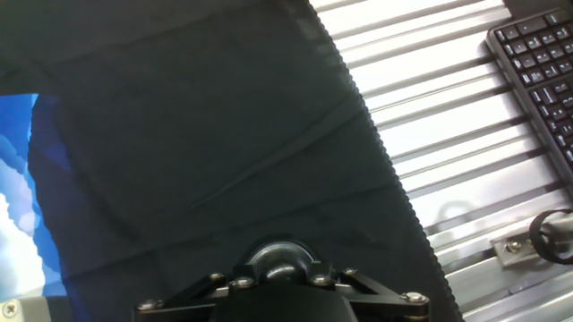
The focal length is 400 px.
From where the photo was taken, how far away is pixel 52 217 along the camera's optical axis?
38.9cm

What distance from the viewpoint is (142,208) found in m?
0.397

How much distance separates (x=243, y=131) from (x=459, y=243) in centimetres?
25.0

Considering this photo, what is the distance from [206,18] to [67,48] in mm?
152

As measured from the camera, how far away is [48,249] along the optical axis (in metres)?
0.380

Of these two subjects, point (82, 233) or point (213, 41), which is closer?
point (82, 233)

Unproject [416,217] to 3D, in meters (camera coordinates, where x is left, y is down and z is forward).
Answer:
(-0.130, 0.062, 0.415)

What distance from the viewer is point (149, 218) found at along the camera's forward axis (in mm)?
395

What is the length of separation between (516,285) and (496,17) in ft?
1.020

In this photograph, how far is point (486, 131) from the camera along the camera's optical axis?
0.447 metres

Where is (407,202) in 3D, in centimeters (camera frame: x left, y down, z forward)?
(-12.2, 4.7, 41.8)

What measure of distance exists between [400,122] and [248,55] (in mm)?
184

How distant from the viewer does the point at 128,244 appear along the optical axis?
38.7cm

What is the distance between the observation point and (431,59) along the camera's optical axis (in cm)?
46.8

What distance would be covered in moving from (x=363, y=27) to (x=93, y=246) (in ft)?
1.216

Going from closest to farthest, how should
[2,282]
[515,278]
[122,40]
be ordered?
[2,282] → [515,278] → [122,40]

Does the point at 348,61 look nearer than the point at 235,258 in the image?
No

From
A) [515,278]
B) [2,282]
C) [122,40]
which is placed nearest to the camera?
[2,282]

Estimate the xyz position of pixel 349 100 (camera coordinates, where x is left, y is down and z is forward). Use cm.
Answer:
(-6.7, -6.2, 44.5)

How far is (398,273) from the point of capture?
39.8 centimetres

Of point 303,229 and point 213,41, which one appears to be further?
point 213,41

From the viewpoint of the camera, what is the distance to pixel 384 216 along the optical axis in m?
0.412

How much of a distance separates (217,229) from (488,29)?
1.285 feet
